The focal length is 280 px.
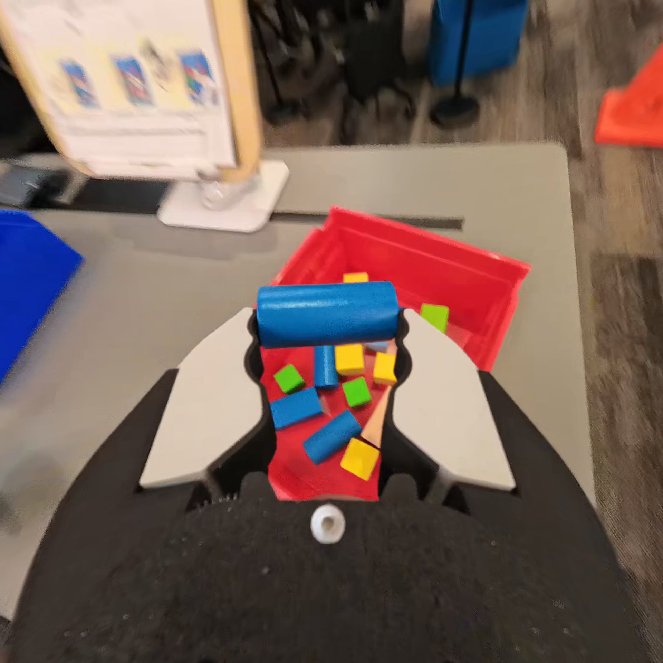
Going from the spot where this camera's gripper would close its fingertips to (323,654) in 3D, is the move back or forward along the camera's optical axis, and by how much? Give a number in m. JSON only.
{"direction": "back", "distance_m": 0.107}

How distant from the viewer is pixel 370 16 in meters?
1.19

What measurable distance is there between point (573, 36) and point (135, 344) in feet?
8.52

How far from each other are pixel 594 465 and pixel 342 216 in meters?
1.04

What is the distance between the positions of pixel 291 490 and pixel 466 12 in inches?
70.95

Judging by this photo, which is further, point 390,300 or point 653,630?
point 653,630

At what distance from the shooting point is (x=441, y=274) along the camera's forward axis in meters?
0.31

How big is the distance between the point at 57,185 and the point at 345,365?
82.3 centimetres

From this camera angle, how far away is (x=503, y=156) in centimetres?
43.5

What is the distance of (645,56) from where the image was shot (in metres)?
1.39

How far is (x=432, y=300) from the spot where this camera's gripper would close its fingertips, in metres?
0.25

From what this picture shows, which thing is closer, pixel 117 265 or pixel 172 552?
pixel 172 552

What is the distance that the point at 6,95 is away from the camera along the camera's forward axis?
1.00 m

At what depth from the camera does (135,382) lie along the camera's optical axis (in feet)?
1.30

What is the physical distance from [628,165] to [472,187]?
135.5 centimetres

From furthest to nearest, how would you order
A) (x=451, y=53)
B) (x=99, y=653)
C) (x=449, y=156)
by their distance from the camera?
(x=451, y=53) → (x=449, y=156) → (x=99, y=653)

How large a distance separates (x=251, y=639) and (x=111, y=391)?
47.4 centimetres

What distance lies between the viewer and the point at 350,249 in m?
0.36

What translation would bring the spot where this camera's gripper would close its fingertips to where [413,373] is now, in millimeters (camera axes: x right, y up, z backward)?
(27, -23, 55)

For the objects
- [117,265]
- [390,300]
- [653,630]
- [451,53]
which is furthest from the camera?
[451,53]

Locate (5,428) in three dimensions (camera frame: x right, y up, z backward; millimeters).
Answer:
(-477, -141, -407)

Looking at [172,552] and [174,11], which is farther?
[174,11]

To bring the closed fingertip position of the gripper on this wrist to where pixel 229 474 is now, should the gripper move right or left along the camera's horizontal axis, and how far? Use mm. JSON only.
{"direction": "left", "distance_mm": 23}

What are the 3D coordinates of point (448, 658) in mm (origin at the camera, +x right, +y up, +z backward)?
(15, -43, -36)

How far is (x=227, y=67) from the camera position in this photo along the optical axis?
0.948 ft

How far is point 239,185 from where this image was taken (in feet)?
1.69

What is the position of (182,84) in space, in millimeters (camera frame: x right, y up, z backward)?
(-165, 274, -309)
